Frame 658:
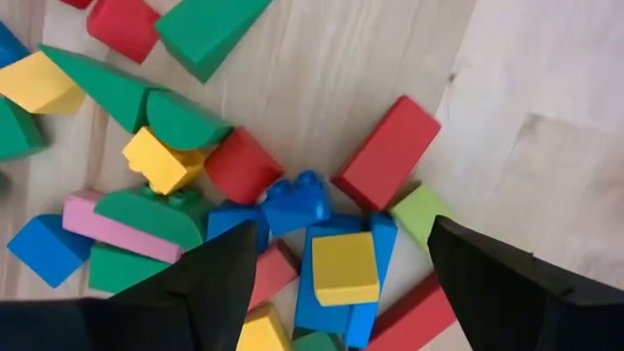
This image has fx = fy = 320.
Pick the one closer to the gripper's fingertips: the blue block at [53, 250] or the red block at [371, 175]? red block
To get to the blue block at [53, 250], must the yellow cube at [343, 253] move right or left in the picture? left
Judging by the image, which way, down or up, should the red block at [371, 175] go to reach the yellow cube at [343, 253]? down
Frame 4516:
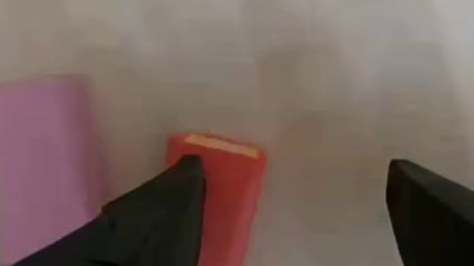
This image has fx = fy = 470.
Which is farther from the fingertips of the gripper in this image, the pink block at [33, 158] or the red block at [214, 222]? pink block
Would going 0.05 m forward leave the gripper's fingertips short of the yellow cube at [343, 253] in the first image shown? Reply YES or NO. NO
